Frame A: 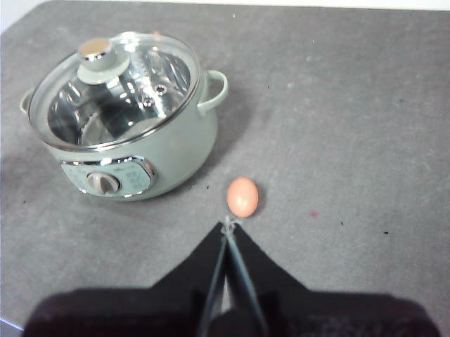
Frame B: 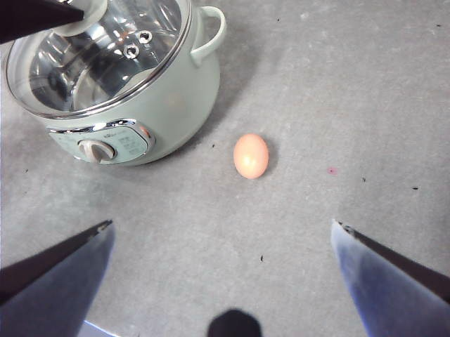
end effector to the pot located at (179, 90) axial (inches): 9.7
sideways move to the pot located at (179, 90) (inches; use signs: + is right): -2.2
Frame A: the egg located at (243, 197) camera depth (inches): 16.3
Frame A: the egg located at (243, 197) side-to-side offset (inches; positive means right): 0.7
